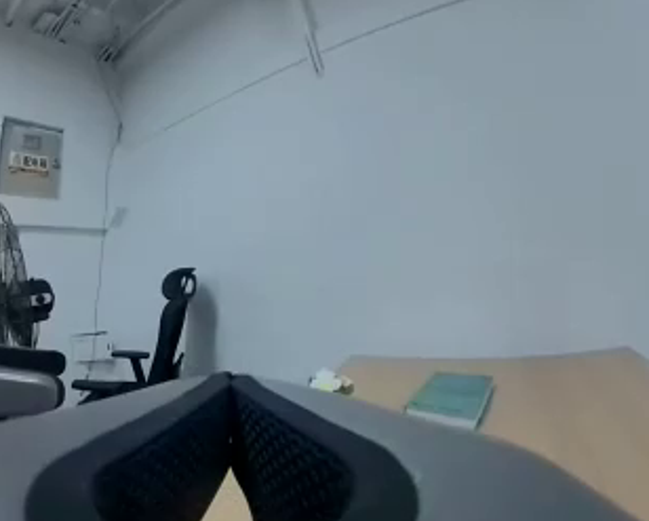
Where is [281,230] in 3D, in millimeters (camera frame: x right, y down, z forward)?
(-194, -134, 1454)

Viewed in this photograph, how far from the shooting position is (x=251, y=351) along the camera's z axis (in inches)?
60.81

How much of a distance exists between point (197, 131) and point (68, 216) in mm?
1097

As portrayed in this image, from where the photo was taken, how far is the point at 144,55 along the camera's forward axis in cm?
187.1

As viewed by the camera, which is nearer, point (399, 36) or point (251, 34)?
point (399, 36)

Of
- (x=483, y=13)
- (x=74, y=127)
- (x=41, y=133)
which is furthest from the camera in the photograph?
(x=74, y=127)

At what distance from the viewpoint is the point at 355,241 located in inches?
52.01

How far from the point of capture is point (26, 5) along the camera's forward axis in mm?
1111

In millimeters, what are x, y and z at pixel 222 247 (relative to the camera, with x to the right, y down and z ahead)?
(-527, -61, 1600)

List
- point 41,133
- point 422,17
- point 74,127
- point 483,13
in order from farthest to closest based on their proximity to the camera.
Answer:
point 74,127 → point 41,133 → point 422,17 → point 483,13

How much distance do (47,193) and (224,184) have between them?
1274 millimetres

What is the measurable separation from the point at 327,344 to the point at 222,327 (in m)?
0.593

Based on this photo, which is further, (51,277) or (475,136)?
(51,277)

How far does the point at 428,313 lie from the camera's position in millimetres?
1214

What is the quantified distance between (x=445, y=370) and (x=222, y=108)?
160.8cm

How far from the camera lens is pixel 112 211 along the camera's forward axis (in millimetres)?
1976

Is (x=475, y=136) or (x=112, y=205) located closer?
(x=475, y=136)

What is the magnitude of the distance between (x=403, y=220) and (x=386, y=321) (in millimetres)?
391

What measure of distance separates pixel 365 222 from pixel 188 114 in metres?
1.273

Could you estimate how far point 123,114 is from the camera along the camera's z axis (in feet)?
6.499

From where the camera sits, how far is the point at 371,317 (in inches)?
51.34

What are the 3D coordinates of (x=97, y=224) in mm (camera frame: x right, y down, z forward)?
(-1597, -232, 1878)

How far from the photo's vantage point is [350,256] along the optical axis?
1.330 meters
